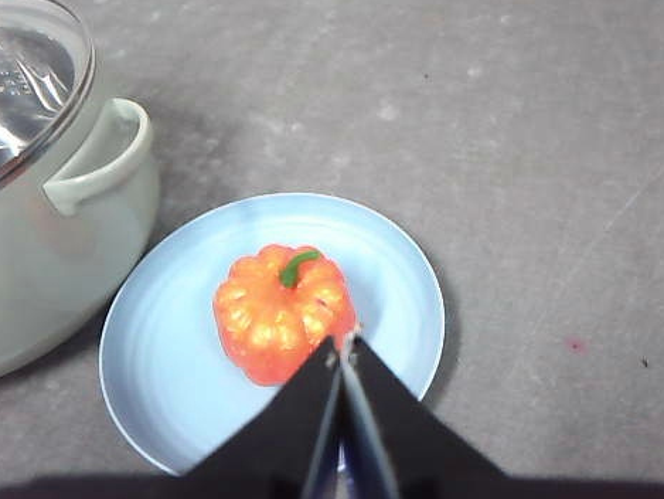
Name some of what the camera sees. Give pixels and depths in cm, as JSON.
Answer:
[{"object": "plate", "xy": [170, 366], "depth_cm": 38.2}, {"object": "pumpkin", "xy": [283, 314], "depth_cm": 33.3}]

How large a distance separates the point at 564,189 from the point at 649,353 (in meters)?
0.130

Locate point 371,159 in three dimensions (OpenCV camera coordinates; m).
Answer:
(0.030, -0.068, 0.479)

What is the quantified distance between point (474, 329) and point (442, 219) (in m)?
0.089

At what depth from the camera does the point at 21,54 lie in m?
0.431

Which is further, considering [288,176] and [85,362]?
[288,176]

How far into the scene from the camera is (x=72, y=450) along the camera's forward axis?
0.362 meters

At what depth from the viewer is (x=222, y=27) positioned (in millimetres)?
612

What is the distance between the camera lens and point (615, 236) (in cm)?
40.9

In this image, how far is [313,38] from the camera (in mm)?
586

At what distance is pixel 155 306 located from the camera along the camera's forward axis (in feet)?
1.322

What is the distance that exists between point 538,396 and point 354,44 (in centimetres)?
35.8

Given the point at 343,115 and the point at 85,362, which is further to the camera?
the point at 343,115

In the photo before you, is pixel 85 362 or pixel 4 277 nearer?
pixel 4 277

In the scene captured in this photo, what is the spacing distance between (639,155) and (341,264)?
0.228m

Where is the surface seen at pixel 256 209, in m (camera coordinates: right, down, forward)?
(-0.051, -0.027, 0.432)

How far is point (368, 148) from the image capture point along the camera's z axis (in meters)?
0.487

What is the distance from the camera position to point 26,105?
454 mm
